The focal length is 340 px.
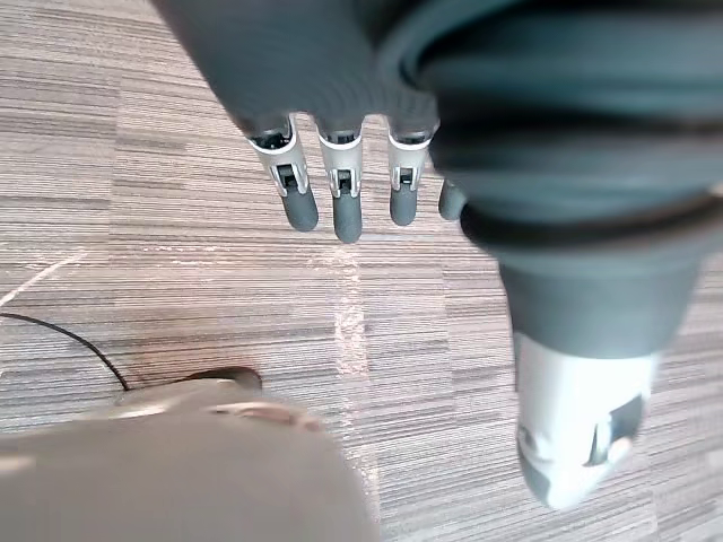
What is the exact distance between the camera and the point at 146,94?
0.510 meters

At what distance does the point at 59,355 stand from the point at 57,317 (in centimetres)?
4.8

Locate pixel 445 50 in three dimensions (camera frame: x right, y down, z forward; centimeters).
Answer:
(1.1, -3.3, 4.9)

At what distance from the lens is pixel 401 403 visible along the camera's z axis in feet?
1.892

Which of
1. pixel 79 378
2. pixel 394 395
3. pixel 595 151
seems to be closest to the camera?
pixel 595 151

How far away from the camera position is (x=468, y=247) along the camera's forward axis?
66.4 centimetres

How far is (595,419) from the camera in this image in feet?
0.255

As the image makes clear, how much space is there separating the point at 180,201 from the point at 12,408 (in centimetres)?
33.0

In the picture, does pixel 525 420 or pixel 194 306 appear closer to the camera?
pixel 525 420

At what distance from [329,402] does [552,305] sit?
0.520m

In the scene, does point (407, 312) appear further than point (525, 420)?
Yes

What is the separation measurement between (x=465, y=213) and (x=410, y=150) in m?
0.076

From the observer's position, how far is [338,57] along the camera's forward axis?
0.201 ft

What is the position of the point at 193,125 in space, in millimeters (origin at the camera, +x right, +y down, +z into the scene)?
(-272, -240, 526)

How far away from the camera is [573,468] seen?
0.088 meters

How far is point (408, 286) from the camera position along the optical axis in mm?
610

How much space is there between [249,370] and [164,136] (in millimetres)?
373

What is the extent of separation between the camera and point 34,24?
47.5 centimetres

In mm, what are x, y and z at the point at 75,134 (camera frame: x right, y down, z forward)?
(-413, -205, 475)

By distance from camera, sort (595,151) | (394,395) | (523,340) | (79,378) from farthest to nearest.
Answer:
(394,395) > (79,378) > (523,340) > (595,151)

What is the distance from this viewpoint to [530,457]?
0.093m

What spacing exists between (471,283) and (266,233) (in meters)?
0.387
